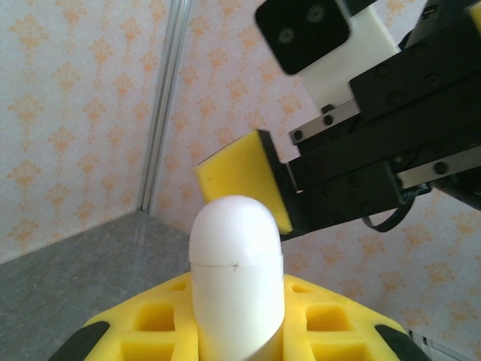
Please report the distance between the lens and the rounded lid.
6.0 cm

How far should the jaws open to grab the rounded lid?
1.9 cm

